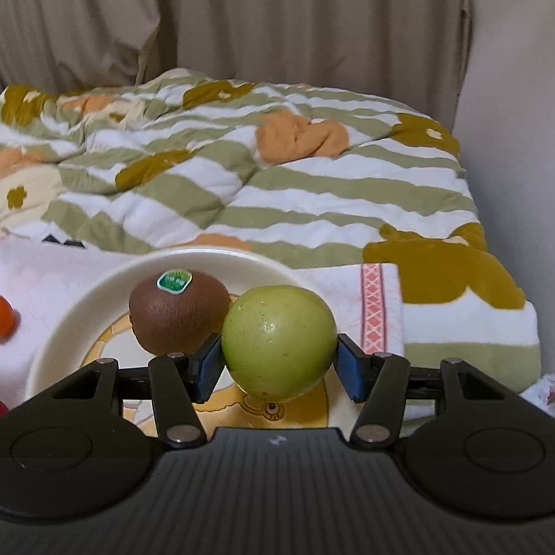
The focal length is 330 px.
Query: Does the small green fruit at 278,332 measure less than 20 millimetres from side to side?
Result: Nope.
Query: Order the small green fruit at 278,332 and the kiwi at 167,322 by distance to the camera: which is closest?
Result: small green fruit
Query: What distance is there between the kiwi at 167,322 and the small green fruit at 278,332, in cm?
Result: 8.3
